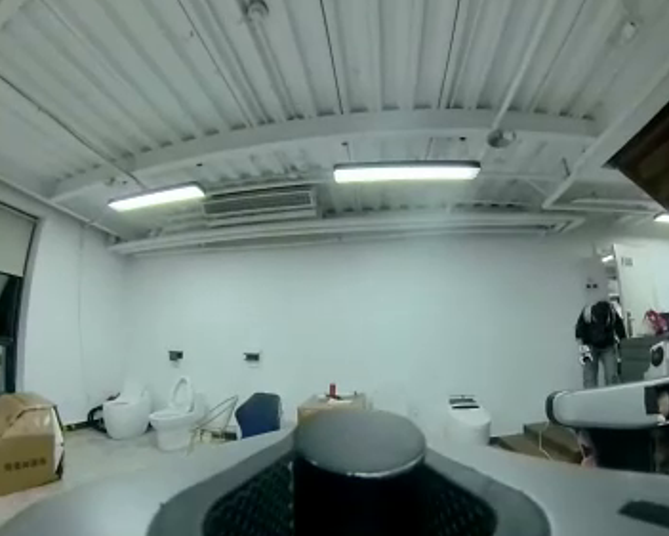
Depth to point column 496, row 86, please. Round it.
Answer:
170 cm
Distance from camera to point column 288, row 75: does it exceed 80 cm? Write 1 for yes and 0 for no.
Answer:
1
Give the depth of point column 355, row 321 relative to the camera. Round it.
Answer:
326 cm
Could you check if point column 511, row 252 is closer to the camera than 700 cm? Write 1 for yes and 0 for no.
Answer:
1
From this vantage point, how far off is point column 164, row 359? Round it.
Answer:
346 cm
